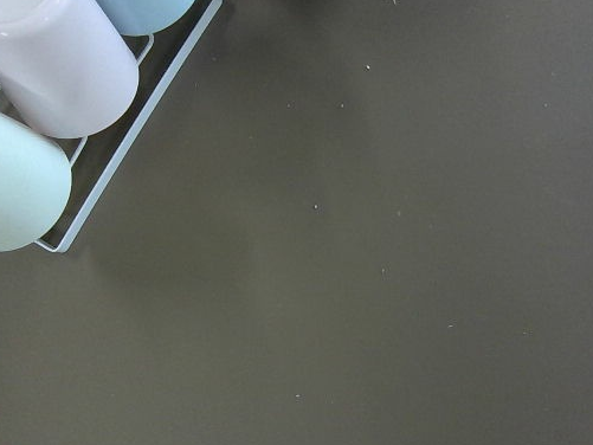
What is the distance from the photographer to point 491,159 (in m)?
0.399

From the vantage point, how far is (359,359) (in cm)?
38.6

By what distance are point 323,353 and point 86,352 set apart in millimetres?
170

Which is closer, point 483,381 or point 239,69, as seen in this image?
point 483,381

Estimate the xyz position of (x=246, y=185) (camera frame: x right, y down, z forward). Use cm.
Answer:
(-3.6, -2.7, 40.2)

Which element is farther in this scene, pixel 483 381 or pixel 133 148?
pixel 133 148

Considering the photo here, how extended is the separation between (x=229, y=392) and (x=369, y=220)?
0.157m

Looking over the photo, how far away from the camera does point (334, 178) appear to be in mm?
401

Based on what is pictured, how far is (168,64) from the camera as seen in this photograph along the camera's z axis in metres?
0.411

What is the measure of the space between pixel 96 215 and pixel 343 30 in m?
0.230

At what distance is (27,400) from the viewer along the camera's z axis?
15.35 inches

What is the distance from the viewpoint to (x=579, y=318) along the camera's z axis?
384 millimetres

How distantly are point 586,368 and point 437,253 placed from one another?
0.127 meters

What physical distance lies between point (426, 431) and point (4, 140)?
31.8cm

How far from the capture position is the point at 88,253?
1.314 feet

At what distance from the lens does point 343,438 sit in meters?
0.381

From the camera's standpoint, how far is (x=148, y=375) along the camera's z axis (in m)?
0.389

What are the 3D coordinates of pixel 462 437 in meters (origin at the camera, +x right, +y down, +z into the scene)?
(0.114, 0.147, 0.378)

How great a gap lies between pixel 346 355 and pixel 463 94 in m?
0.207

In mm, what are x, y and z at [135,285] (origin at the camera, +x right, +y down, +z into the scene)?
(-117, 46, 397)

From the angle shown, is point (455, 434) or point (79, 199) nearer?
point (455, 434)
